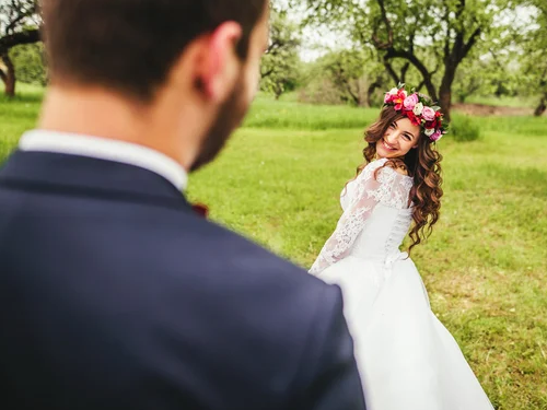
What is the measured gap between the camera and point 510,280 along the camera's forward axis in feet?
18.5

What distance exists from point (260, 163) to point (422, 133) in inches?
332

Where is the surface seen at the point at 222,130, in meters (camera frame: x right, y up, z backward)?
(-0.10, 0.14, -0.84)

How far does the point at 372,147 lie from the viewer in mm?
3923

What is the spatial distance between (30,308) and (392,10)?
14.9m

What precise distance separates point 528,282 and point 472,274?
2.34 ft

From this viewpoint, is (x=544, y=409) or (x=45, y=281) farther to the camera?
(x=544, y=409)

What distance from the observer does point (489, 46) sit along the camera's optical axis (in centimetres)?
1405

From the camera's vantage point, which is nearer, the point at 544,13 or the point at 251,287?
the point at 251,287

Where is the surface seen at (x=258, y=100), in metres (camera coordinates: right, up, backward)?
(-1.00, 7.22, -29.63)

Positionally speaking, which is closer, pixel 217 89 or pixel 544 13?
pixel 217 89

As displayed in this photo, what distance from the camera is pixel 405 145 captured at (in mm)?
3345

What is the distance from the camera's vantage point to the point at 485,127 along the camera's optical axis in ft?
62.5

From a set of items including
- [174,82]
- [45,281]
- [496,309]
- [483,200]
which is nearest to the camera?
[45,281]

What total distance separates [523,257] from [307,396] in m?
6.70

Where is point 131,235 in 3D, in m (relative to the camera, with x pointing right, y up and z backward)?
(-0.21, -0.05, -0.66)

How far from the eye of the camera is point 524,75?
15071 mm

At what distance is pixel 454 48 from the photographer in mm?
14606

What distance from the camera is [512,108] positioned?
124 ft

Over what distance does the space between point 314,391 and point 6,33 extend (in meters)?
9.64

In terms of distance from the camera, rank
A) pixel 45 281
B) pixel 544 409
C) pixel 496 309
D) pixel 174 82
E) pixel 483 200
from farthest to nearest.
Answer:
pixel 483 200 → pixel 496 309 → pixel 544 409 → pixel 174 82 → pixel 45 281

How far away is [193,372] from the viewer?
2.08 feet

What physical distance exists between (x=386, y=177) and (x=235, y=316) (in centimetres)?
269
